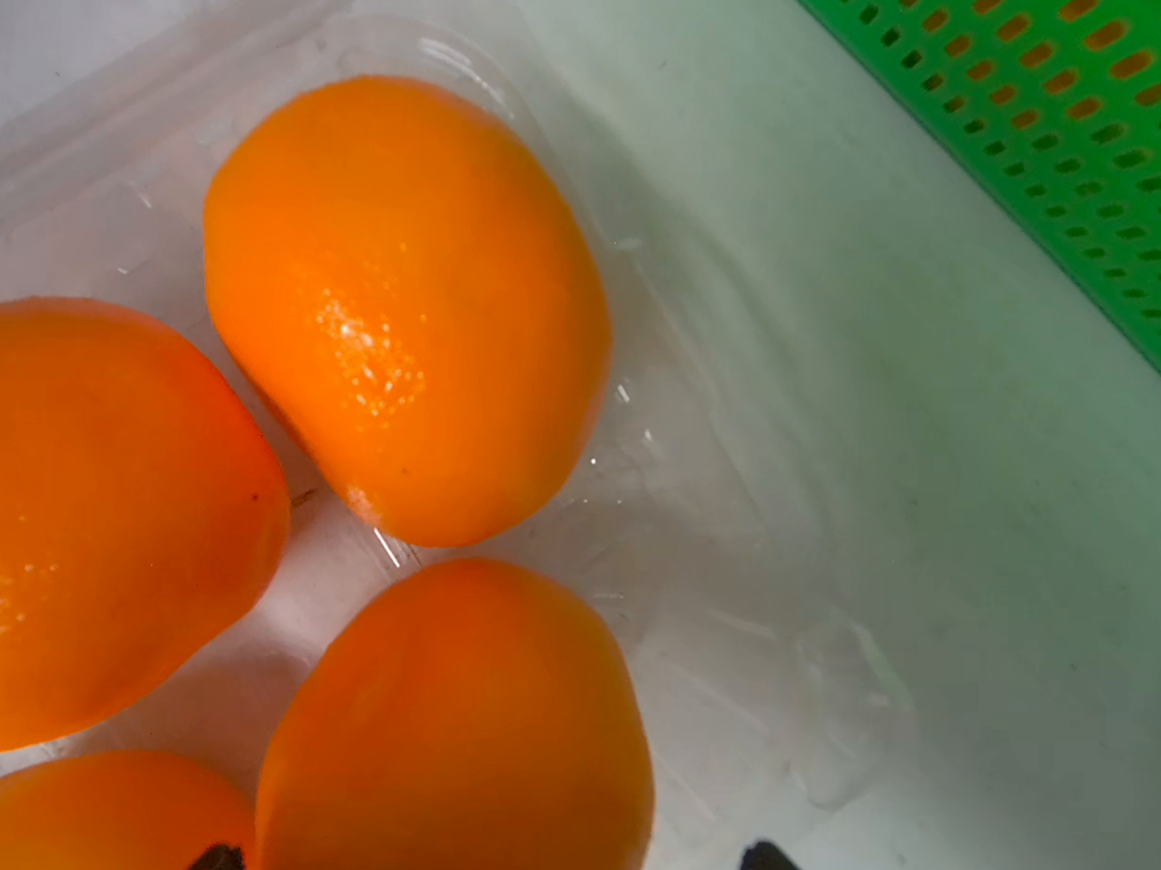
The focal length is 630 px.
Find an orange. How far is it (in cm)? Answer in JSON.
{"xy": [406, 290], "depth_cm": 8.9}
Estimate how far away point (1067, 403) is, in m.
0.182
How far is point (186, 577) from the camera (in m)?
0.100
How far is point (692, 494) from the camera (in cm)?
16.9
